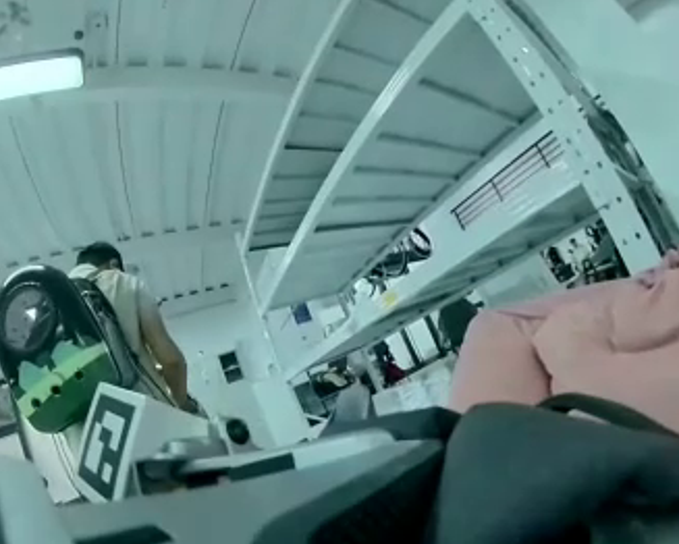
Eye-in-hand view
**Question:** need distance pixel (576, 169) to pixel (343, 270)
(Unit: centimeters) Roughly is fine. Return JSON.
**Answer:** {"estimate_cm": 157}

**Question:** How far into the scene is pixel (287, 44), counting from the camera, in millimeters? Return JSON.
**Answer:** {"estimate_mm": 1929}

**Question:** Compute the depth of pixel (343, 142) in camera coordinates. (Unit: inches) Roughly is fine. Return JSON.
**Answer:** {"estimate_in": 58}

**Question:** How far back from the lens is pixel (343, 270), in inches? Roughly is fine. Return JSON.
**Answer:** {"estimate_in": 75}

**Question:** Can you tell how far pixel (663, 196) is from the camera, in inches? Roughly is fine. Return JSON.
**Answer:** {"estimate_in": 19}

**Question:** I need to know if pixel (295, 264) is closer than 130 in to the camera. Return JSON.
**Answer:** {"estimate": true}

